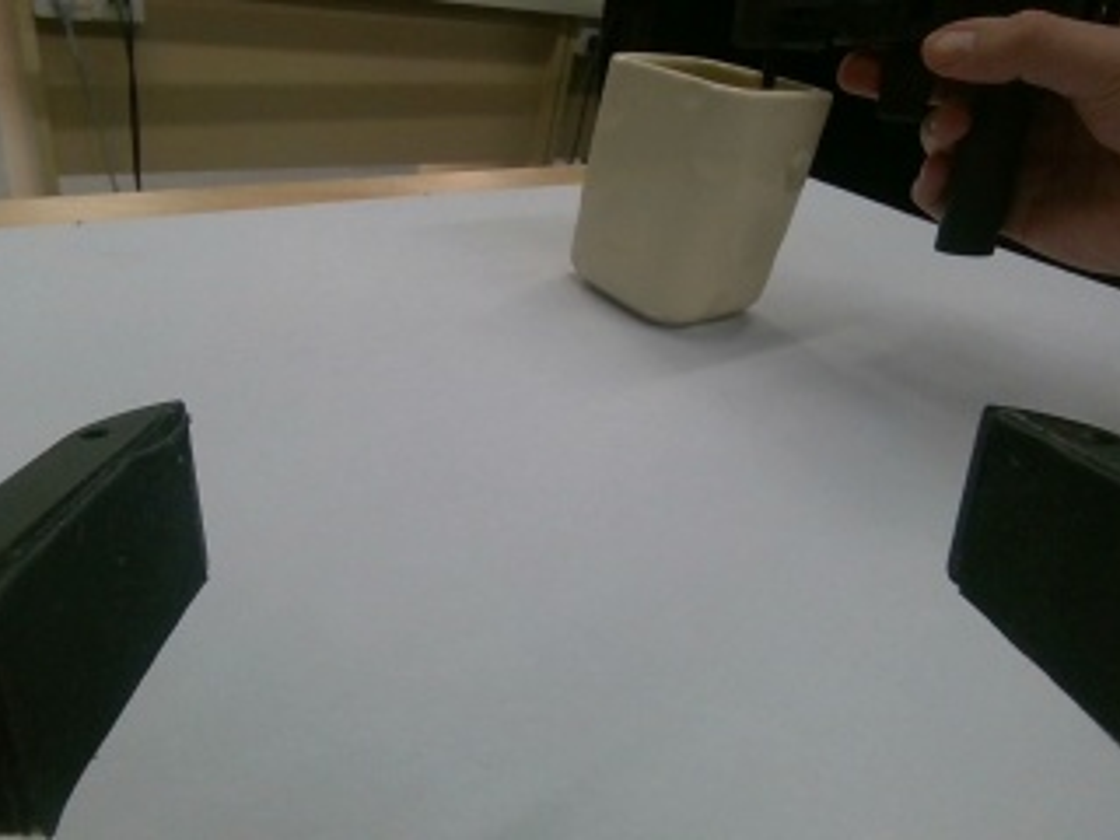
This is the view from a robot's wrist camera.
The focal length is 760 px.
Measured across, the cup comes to 3.7 inches.
